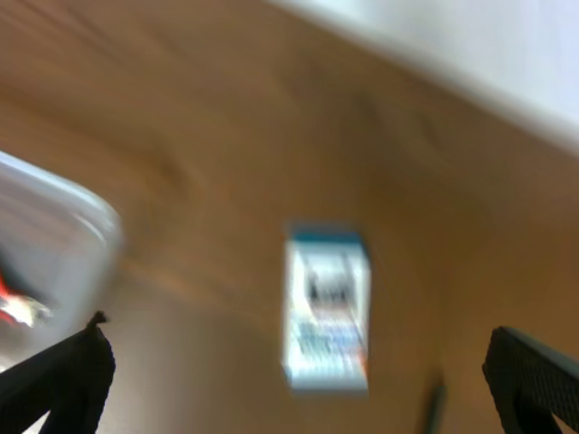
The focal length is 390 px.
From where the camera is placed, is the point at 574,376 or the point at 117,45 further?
the point at 117,45

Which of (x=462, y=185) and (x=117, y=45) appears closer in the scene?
(x=117, y=45)

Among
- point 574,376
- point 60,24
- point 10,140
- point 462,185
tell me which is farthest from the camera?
point 462,185

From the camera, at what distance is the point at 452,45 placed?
41.7 centimetres

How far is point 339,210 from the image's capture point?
421mm

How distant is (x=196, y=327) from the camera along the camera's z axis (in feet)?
1.230

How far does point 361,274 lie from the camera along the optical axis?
390 mm

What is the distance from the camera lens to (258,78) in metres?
0.427

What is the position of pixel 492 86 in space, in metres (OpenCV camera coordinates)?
(0.237, -0.153, 0.450)

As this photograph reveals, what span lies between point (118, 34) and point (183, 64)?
0.072 meters

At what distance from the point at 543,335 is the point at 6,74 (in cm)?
63.3

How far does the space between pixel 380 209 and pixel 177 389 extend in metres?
0.273

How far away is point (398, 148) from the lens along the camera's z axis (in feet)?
1.463

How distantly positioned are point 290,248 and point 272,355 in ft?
0.348

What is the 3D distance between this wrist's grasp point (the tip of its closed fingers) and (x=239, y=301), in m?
0.300

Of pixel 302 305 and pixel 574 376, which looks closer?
pixel 574 376

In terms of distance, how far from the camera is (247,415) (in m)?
0.371

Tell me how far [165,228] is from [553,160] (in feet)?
1.549

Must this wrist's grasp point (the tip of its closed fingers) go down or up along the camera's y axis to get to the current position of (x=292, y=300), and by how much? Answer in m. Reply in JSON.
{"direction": "down", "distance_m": 0.050}

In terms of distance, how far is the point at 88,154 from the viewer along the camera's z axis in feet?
1.250

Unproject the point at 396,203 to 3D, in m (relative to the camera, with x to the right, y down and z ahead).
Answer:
(0.119, -0.015, 0.435)

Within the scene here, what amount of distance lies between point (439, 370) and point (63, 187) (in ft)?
1.386

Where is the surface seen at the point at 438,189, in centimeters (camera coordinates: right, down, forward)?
(17.2, -3.1, 44.8)

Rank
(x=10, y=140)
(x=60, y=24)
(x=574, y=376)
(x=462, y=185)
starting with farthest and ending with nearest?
(x=462, y=185), (x=60, y=24), (x=10, y=140), (x=574, y=376)

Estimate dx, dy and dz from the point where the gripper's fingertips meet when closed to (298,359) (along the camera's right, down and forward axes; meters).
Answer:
(0.007, 0.099, 0.271)

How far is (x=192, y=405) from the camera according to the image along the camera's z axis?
0.363m

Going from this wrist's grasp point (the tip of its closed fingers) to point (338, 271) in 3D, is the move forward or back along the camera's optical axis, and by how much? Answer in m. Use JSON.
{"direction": "forward", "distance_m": 0.292}
